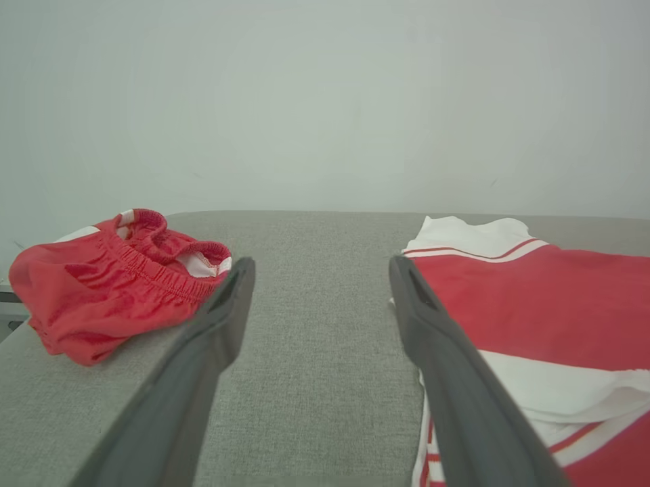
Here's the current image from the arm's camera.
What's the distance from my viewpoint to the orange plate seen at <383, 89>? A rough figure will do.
no orange plate in this image

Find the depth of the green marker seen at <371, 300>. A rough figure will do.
green marker not visible

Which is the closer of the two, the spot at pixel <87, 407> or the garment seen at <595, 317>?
the spot at pixel <87, 407>

